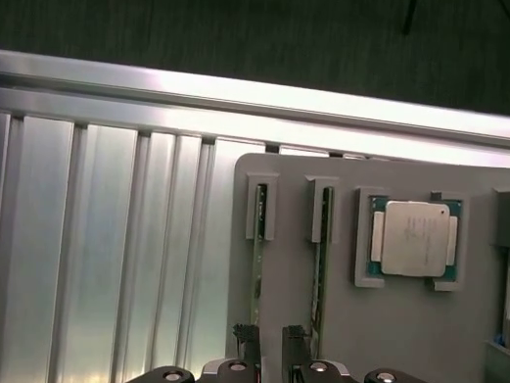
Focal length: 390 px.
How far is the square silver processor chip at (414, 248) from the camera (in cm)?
22.4
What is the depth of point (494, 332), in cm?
23.6
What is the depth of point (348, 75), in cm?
107.2
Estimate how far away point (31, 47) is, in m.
1.046
